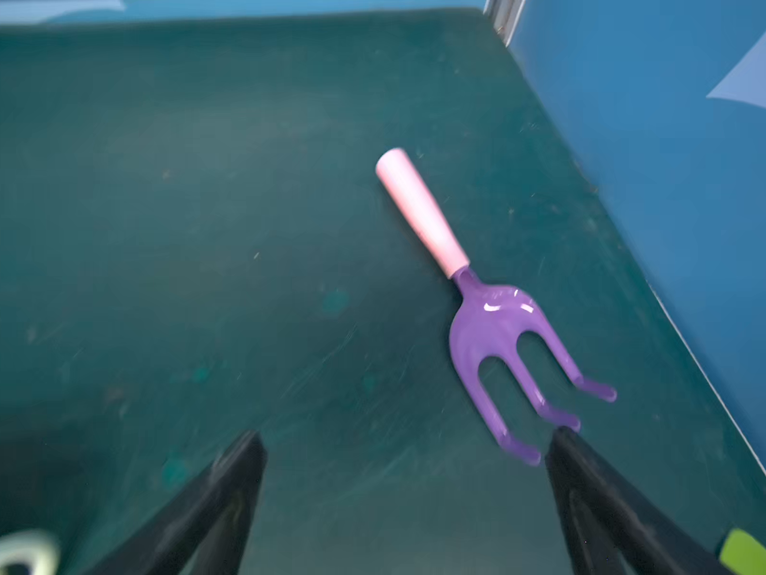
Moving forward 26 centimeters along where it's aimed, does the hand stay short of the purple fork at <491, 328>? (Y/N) N.
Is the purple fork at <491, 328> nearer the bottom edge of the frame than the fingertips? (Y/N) N.
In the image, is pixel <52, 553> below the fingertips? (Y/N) Y.
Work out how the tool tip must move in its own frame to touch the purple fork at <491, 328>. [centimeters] You'd move 6.1 centimeters right, 4.1 centimeters down and 11.8 centimeters forward.
